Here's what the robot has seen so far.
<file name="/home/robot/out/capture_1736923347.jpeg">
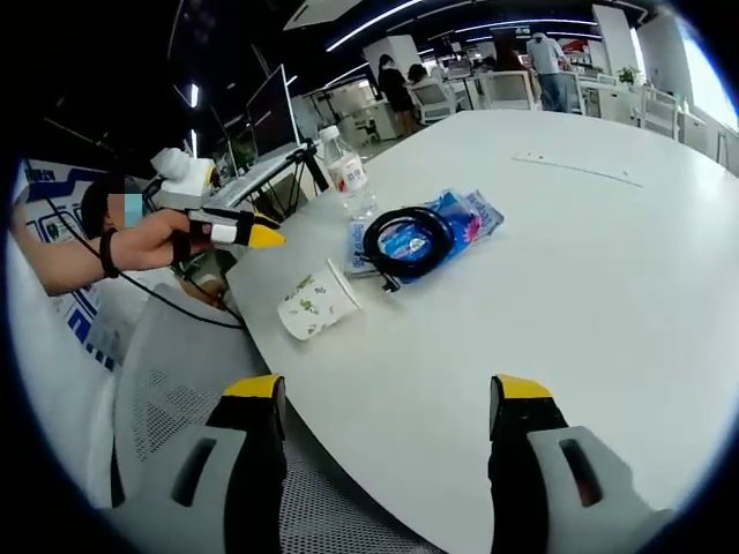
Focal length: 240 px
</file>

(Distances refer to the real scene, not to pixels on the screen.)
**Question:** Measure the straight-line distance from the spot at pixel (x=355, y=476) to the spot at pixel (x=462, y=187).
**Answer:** 0.439 m

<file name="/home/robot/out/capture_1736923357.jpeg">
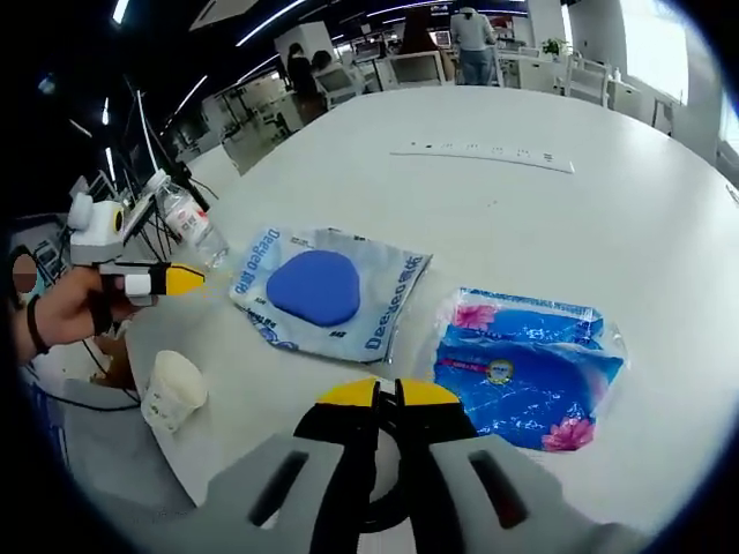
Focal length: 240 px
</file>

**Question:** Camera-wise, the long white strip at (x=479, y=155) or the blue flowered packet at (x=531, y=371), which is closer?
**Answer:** the blue flowered packet

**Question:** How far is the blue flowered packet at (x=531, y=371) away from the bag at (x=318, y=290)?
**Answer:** 0.186 m

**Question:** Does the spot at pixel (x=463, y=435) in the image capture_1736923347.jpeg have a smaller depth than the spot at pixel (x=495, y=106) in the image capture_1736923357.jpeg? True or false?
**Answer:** true

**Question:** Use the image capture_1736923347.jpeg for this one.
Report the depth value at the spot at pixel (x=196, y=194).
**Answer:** 0.218 m

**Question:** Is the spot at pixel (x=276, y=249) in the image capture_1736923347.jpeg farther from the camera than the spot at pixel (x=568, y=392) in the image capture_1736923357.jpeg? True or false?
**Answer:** true

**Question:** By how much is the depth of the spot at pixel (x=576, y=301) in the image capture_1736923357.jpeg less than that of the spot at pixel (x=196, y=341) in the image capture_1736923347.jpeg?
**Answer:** 0.087 m

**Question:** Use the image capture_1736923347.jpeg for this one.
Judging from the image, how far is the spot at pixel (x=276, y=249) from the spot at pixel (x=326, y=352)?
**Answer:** 0.321 m

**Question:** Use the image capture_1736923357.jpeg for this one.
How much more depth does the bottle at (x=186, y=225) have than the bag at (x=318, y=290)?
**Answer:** 0.034 m

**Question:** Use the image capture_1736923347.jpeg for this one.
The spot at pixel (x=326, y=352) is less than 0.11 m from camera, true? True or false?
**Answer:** false

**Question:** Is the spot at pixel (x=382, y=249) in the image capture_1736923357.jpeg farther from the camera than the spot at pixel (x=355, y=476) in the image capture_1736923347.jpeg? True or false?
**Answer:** true

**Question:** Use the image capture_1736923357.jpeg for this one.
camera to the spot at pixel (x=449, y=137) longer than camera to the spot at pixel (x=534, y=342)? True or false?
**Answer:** true

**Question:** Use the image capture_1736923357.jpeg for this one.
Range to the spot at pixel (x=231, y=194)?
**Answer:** 0.503 m

